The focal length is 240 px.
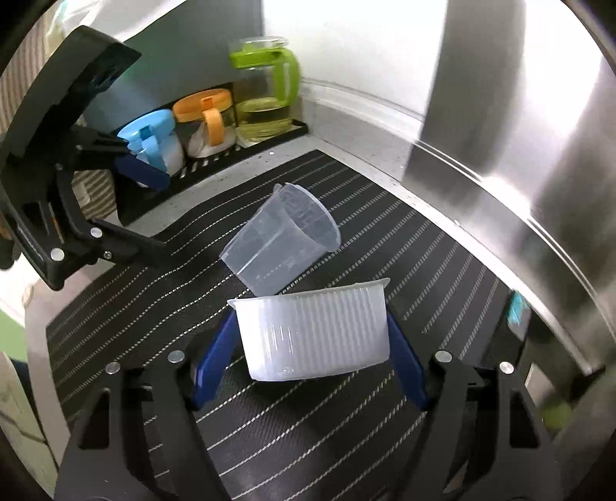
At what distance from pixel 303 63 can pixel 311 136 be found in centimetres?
12.0

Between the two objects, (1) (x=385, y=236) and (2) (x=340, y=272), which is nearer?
(2) (x=340, y=272)

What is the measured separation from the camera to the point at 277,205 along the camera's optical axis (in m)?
0.155

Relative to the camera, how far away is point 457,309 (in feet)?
0.578

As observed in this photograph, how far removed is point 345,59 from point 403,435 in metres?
0.380

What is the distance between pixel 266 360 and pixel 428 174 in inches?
9.53

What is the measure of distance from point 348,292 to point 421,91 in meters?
0.220

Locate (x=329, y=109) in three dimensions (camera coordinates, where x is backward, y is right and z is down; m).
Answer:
(-0.283, 0.029, -0.193)

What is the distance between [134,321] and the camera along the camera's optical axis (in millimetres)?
165

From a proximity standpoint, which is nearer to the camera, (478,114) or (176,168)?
(478,114)

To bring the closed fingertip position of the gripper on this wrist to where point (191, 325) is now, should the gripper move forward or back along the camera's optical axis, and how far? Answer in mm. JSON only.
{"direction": "forward", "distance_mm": 39}

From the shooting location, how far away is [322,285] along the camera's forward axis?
0.191 meters

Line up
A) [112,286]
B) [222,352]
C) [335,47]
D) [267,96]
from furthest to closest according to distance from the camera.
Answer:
[267,96]
[335,47]
[112,286]
[222,352]

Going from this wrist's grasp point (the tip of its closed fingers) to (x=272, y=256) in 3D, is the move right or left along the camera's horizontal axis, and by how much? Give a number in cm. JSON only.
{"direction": "left", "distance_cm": 2.4}

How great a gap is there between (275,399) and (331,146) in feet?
1.030

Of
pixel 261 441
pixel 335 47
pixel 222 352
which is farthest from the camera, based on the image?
pixel 335 47

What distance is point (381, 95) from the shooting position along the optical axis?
0.728 ft

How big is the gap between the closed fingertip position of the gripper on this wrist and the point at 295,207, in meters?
0.075

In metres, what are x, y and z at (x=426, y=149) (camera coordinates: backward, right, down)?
(-0.217, 0.127, -0.108)

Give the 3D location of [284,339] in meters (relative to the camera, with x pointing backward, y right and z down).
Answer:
(-0.095, -0.010, 0.037)

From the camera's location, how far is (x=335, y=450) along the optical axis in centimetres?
11.6

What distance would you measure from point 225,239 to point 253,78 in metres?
0.258

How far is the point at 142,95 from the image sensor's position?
220 millimetres

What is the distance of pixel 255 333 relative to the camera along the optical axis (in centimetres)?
9.6

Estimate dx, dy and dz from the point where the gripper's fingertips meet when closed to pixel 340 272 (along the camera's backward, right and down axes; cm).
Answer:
(-7.0, 2.6, -1.8)

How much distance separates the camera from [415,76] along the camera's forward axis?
0.175 meters

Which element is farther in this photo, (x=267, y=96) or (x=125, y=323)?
(x=267, y=96)
